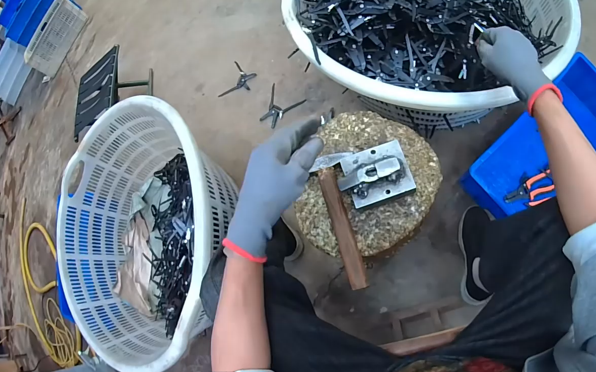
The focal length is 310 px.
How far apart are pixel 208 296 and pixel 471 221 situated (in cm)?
61.3

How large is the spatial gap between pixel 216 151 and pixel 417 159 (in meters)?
0.703

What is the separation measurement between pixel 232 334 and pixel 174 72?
3.880 ft

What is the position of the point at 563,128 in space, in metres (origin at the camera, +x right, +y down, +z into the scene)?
(0.276, -0.065, 0.240)

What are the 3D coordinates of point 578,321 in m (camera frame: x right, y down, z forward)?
(0.245, 0.131, 0.178)

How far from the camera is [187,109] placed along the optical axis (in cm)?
110.1

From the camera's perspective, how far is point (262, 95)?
0.981 m

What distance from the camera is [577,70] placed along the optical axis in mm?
547

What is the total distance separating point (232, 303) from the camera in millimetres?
314

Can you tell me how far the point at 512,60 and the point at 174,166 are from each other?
904 mm

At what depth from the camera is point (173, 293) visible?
0.683 metres

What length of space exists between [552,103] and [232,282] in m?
0.399

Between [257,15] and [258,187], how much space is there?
3.340 ft

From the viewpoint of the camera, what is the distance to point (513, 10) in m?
0.536

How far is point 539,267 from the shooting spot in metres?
0.301

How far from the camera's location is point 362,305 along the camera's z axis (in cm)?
75.9

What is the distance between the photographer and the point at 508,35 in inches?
11.51

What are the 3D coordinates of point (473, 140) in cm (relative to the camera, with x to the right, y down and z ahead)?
(46.0, -12.3, 73.1)
